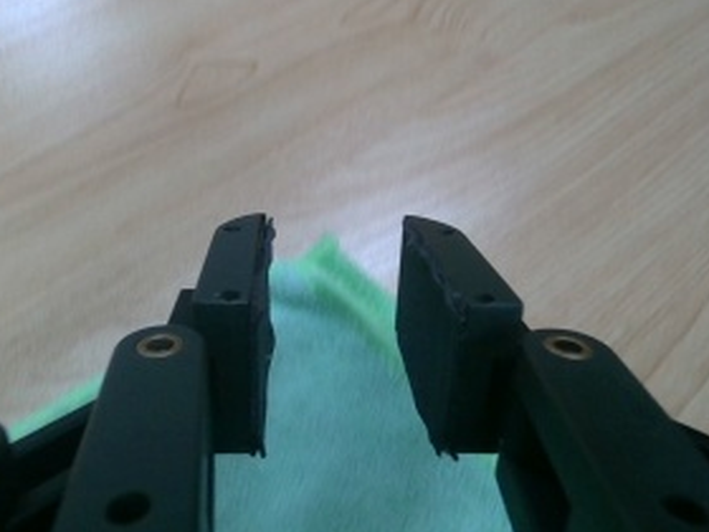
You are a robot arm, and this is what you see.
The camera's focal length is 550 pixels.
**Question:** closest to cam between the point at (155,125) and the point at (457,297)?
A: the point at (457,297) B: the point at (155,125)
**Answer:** A: the point at (457,297)

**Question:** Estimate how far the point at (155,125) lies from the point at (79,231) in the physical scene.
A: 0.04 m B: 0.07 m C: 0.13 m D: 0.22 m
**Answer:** A: 0.04 m

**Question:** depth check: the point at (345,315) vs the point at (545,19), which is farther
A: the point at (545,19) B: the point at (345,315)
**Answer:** A: the point at (545,19)

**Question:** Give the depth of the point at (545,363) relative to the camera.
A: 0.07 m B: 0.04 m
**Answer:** A: 0.07 m

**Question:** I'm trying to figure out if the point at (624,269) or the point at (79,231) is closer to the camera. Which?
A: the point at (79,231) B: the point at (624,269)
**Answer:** A: the point at (79,231)

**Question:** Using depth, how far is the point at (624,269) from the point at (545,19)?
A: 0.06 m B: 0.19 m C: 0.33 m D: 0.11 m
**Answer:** D: 0.11 m

